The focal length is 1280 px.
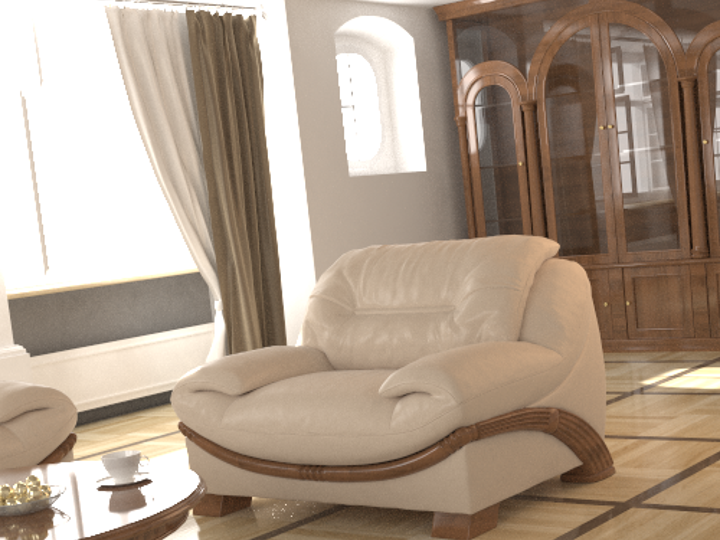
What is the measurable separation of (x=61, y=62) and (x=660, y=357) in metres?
3.86

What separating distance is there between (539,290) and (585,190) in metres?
3.60

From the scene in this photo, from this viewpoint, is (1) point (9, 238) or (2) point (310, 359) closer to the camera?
(2) point (310, 359)

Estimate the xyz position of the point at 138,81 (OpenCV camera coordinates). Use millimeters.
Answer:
(-1159, -986, 6856)

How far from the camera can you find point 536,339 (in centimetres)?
440

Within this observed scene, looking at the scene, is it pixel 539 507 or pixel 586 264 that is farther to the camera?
pixel 586 264

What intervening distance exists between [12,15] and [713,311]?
421 centimetres

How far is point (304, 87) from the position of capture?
7.55 m

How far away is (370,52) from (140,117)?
2143 millimetres

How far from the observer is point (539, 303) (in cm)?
445

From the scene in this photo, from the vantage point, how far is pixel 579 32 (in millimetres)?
7897

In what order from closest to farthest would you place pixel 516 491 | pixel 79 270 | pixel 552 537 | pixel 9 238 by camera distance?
pixel 552 537, pixel 516 491, pixel 9 238, pixel 79 270

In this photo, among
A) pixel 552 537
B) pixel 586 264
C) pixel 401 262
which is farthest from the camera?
pixel 586 264

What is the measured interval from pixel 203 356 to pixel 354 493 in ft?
12.5

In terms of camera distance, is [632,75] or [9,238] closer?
[9,238]

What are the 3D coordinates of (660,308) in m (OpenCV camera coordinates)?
(1.82, 0.24, 7.69)

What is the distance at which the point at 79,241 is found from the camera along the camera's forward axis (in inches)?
296

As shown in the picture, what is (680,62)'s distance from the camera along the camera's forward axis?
7496 mm

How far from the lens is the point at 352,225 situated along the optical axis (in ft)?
25.6

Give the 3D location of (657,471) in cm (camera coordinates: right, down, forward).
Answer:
(108, 73, 455)

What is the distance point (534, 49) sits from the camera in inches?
319

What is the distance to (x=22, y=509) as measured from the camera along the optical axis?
3101mm

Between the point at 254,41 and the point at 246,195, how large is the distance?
0.88 m
